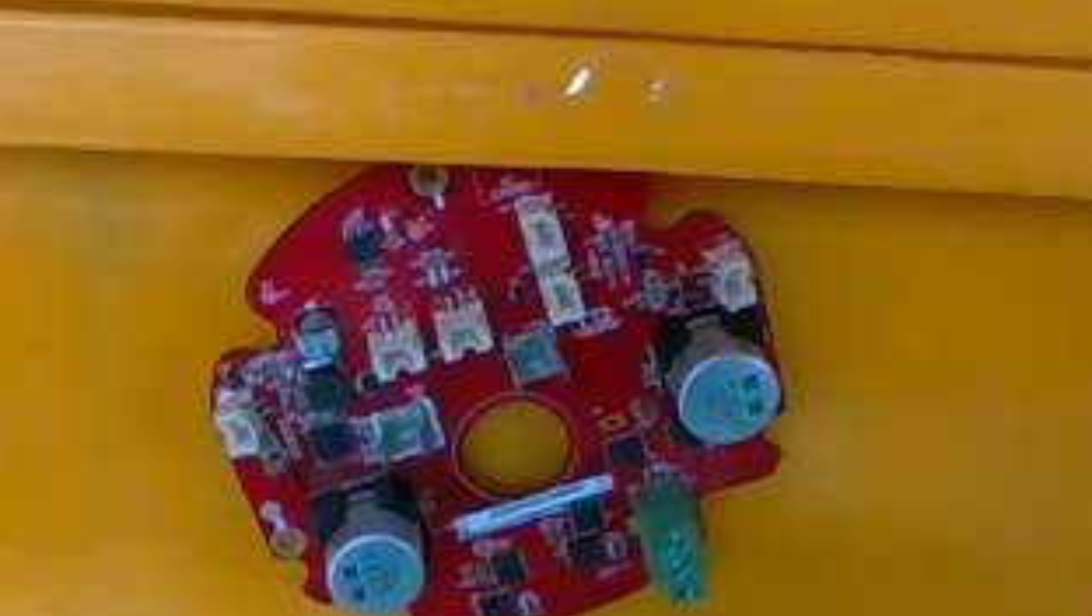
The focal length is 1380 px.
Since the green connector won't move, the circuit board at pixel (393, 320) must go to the right in the image to meet it.
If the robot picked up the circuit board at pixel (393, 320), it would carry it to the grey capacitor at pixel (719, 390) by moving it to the right in the frame.
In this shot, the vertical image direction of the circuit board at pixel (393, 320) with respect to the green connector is up.
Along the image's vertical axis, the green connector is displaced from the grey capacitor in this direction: down.
